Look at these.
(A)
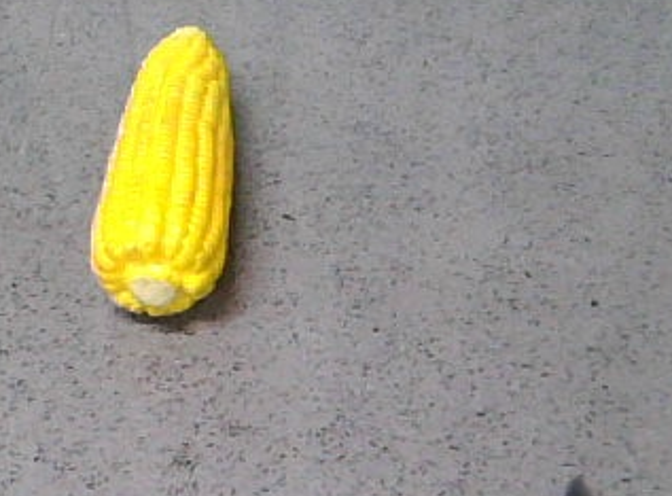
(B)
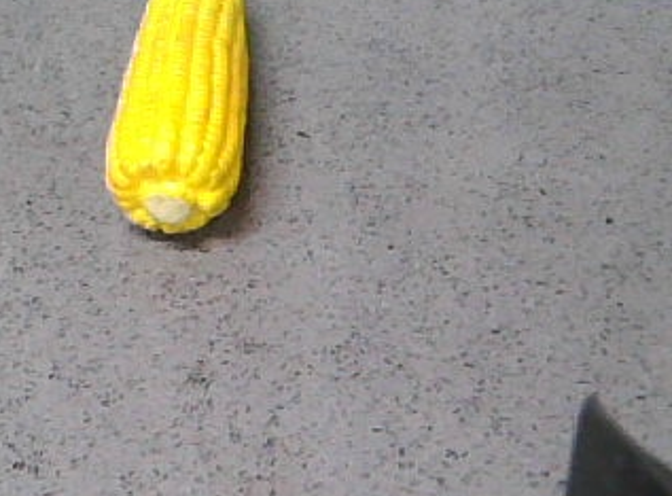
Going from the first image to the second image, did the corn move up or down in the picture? Up.
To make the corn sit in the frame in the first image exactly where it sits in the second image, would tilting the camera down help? Yes.
